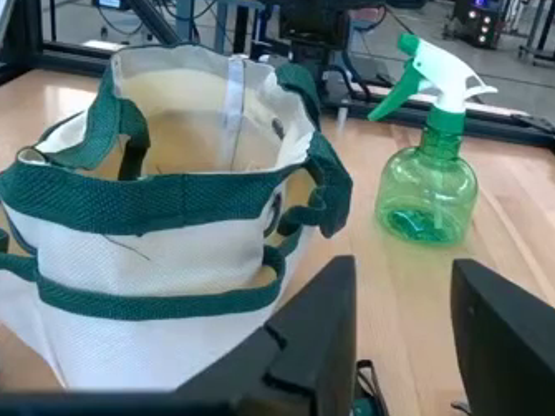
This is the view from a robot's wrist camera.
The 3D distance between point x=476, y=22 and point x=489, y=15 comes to 12 centimetres.
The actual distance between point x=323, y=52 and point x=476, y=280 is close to 63 centimetres.
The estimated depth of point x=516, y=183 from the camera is 59 centimetres.
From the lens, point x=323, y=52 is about 68 centimetres away.
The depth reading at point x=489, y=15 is 420 centimetres.
